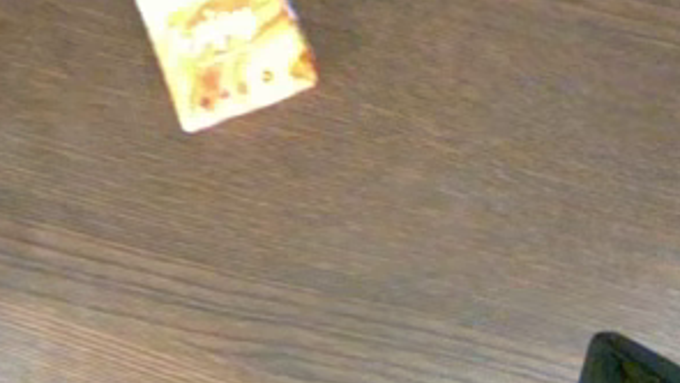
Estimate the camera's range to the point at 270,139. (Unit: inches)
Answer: 12.1 in
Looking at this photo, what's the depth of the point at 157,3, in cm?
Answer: 27.0 cm
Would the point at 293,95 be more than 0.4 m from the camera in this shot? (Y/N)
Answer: N
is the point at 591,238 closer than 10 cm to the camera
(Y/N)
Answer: N
